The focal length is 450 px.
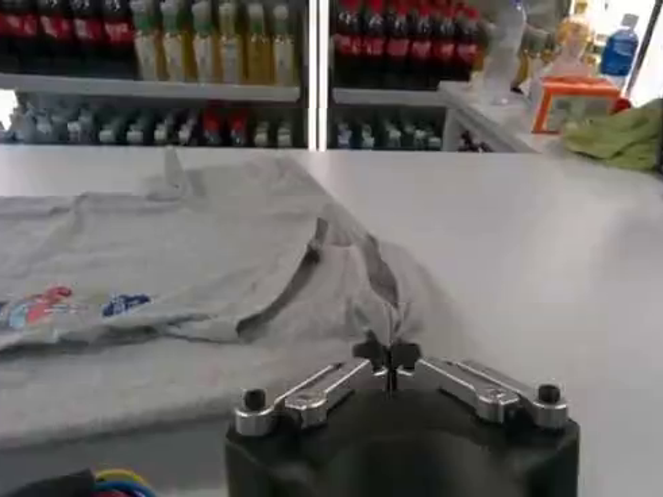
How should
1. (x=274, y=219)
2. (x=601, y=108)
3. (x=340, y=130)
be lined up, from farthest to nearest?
(x=340, y=130), (x=601, y=108), (x=274, y=219)

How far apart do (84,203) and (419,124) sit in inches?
48.62

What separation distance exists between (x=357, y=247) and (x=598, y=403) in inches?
8.34

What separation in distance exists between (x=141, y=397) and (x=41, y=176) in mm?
393

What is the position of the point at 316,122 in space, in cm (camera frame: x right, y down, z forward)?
(-3.8, -35.2, 126.8)

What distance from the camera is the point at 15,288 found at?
0.347m

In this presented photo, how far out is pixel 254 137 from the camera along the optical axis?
4.628 feet

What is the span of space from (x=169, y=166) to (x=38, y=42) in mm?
996

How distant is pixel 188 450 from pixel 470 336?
0.645ft

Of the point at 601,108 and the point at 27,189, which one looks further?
the point at 601,108

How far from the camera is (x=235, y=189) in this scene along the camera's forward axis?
507mm

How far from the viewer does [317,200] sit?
0.480 meters

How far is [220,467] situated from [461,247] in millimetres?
290

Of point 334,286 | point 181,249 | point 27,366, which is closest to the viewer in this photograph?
point 27,366

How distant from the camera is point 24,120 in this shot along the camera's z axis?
4.678 feet

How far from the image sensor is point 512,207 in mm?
512

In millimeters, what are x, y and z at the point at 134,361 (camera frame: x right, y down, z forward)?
(-118, 68, 280)

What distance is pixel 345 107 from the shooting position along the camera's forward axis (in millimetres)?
1522

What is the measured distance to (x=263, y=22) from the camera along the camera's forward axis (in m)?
1.248

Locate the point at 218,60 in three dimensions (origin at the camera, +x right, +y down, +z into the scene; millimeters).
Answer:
(-310, -520, 1278)

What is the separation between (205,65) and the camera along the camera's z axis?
1276 mm

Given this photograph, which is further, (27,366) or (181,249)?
(181,249)

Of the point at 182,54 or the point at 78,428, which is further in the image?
the point at 182,54
